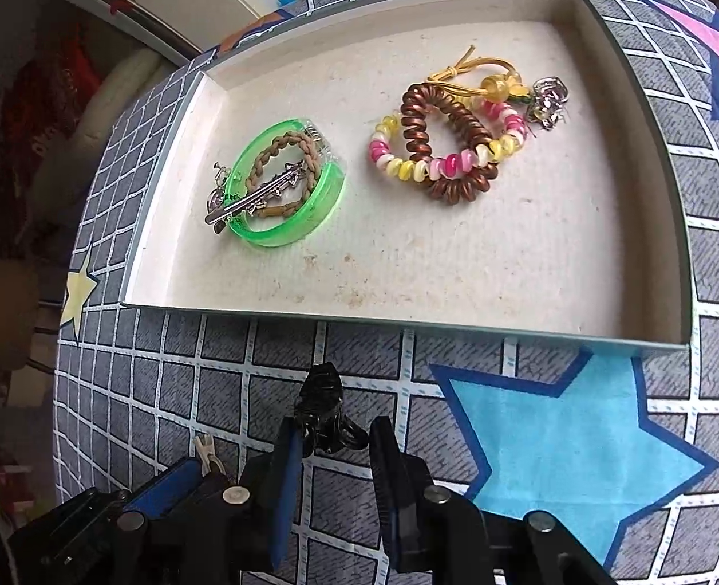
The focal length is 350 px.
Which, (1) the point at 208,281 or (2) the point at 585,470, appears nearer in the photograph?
(2) the point at 585,470

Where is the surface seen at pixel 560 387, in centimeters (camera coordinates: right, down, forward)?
(7.8, 3.4, 11.6)

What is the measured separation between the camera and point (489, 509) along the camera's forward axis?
0.11 meters

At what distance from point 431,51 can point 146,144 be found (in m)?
0.32

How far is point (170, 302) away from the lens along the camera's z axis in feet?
0.72

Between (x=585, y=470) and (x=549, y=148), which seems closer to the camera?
(x=585, y=470)

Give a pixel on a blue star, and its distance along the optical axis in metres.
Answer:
(561, 447), 0.109 metres

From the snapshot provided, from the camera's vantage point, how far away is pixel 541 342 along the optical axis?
0.12 m

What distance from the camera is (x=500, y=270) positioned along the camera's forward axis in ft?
0.44

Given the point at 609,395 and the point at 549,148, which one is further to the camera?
the point at 549,148

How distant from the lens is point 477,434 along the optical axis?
0.409 ft

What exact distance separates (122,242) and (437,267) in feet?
0.97

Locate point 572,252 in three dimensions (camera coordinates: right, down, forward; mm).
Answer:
(86, -18, 123)

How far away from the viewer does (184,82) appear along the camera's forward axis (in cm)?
31.9

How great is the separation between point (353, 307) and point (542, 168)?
10.8 centimetres

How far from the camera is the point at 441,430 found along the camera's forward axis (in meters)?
0.13

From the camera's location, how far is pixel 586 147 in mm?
128

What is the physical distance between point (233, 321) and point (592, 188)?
0.641 ft
